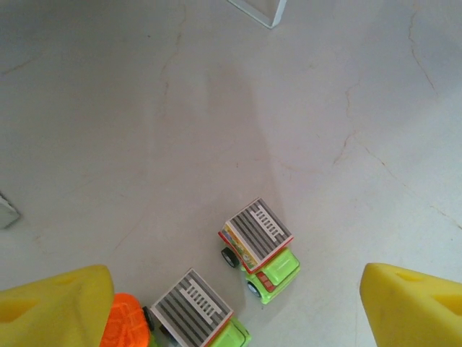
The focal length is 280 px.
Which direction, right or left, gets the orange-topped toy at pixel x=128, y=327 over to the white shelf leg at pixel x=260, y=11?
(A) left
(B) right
B
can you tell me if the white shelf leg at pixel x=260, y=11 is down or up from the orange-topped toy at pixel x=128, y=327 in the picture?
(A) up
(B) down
A
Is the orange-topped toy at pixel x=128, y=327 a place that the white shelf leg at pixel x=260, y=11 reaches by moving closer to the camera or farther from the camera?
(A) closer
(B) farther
A
